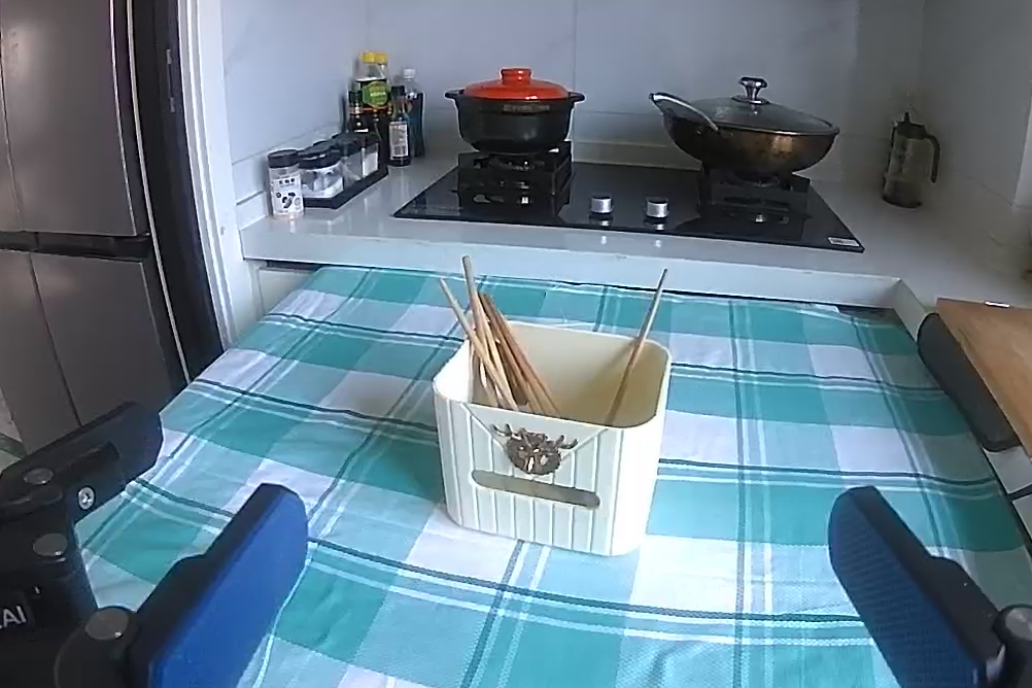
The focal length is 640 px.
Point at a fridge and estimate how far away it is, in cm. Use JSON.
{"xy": [93, 357], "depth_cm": 106.4}
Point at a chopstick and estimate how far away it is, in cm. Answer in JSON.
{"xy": [625, 376], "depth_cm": 51.0}
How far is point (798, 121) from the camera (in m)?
1.015
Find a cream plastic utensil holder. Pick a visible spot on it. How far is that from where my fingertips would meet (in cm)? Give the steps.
Where the fingertips would meet: at (570, 474), depth: about 12.9 cm
Cream plastic utensil holder: at (574, 482), depth: about 43.1 cm
Ahead = object depth - fingertip depth = 43.1 - 12.9 = 30.2 cm
Right of the fingertips: about 0.5 cm
Down from the fingertips: about 9.1 cm
Total distance = sqrt(ahead^2 + right^2 + down^2) = sqrt(30.2^2 + 0.5^2 + 9.1^2) = 31.5 cm
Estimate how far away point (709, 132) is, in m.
0.976
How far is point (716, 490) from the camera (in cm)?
52.5
